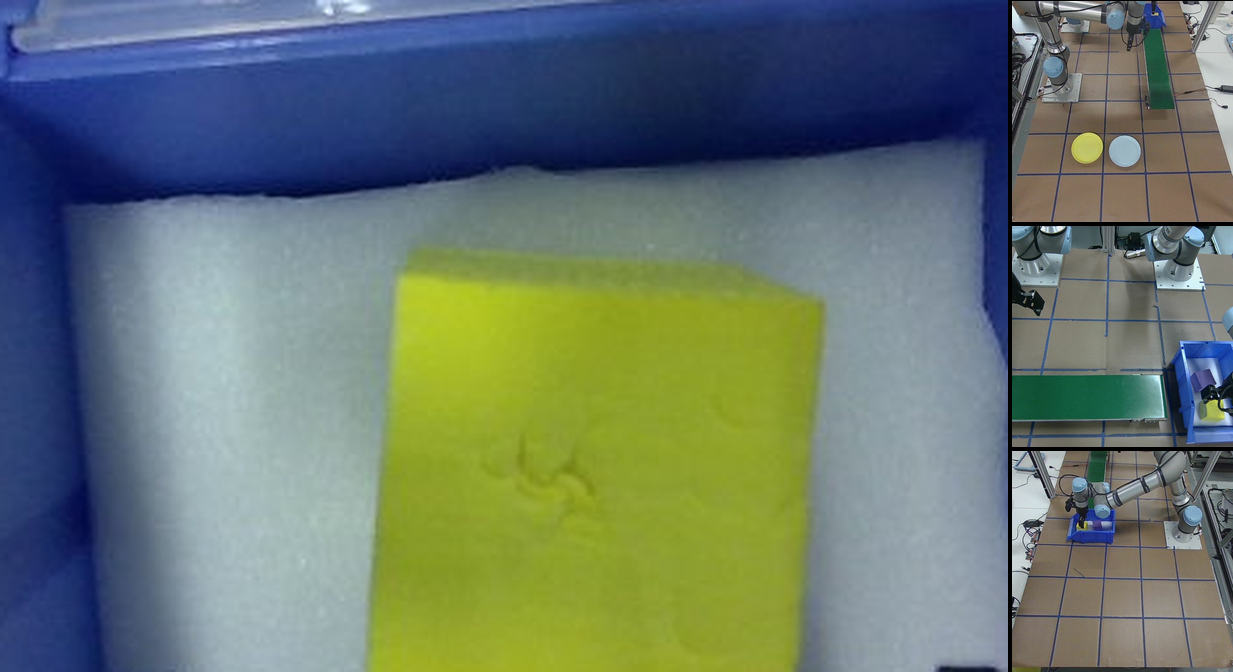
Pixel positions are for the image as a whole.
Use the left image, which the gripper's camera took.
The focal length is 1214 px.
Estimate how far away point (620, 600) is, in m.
0.164
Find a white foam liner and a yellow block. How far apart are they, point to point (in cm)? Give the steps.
White foam liner: pixel (224, 502), depth: about 22.7 cm
Yellow block: pixel (597, 487), depth: about 16.3 cm
Offset across the image: about 6.4 cm
Depth offset = 22.7 - 16.3 = 6.4 cm
Total distance = sqrt(offset across the image^2 + depth offset^2) = sqrt(6.4^2 + 6.4^2) = 9.1 cm
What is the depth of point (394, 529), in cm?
16.4
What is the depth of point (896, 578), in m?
0.225
